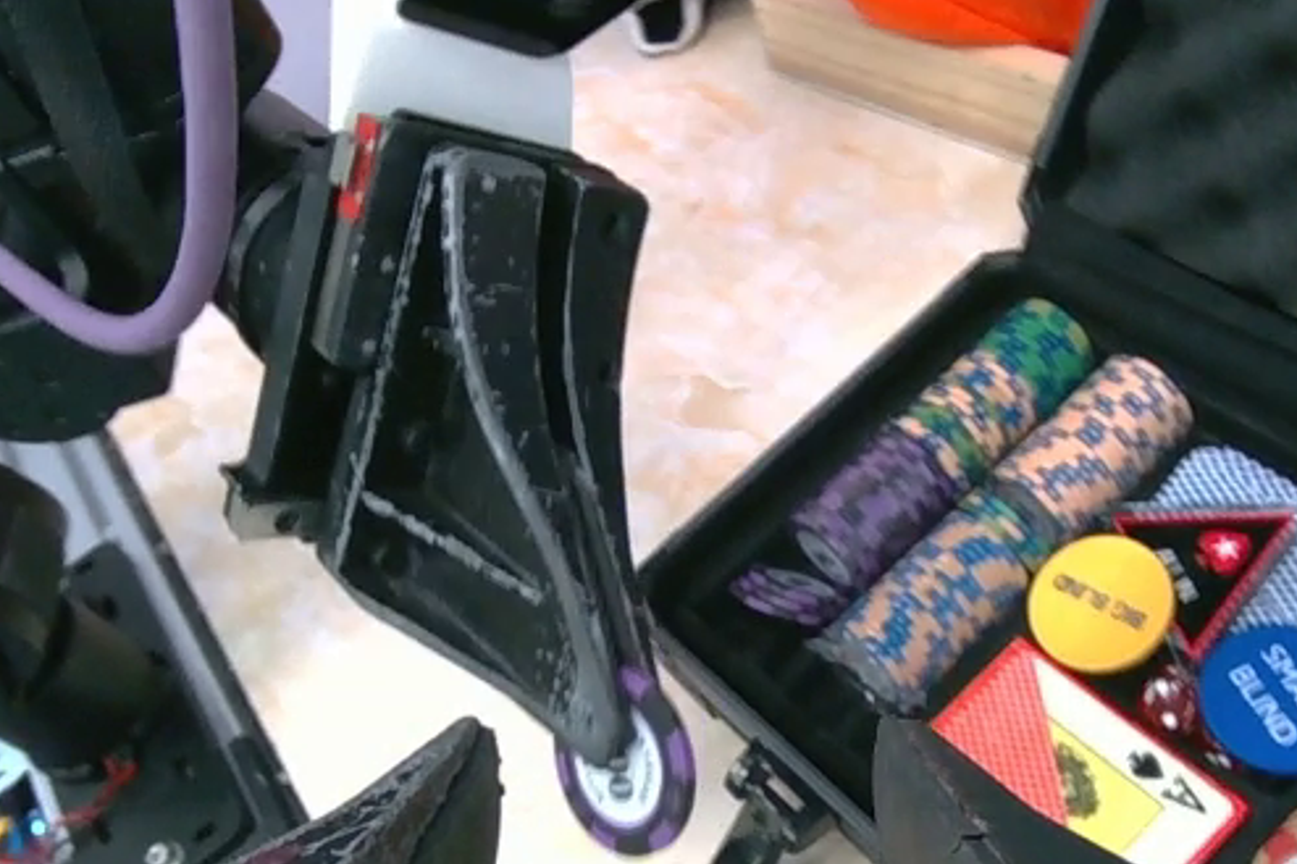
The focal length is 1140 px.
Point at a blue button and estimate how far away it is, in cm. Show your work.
Position in the image: (1282, 681)
Edge pixels: (1283, 626), (1283, 773)
Apparent span = 773 - 626 = 147 px
True span: about 4.7 cm
Distance from the camera = focal length * true span / apparent span = 1140 * 4.7 / 147 = 36.4 cm
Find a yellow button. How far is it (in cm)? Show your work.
Position in the image: (1104, 600)
Edge pixels: (1030, 605), (1174, 605)
Apparent span = 1174 - 1030 = 144 px
True span: about 4.7 cm
Distance from the camera = focal length * true span / apparent span = 1140 * 4.7 / 144 = 37.2 cm
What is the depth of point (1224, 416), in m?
0.400
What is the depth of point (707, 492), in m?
0.492
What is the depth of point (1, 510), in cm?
41.2
